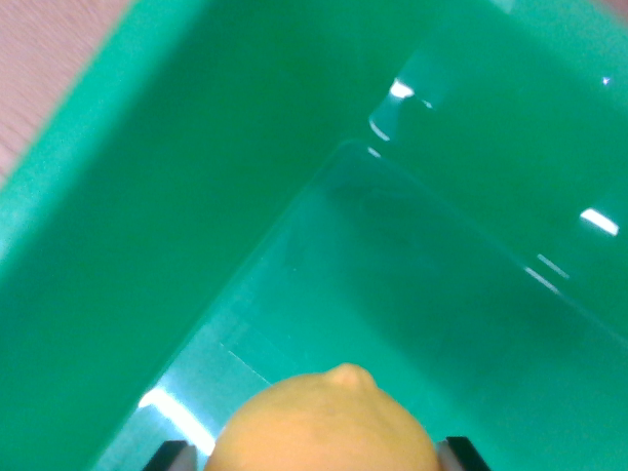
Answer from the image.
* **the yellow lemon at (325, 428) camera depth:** 119mm.
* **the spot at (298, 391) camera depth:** 133mm.
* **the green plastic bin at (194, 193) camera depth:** 165mm.
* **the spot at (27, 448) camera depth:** 195mm.
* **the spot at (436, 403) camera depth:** 247mm.
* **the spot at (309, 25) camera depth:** 146mm.
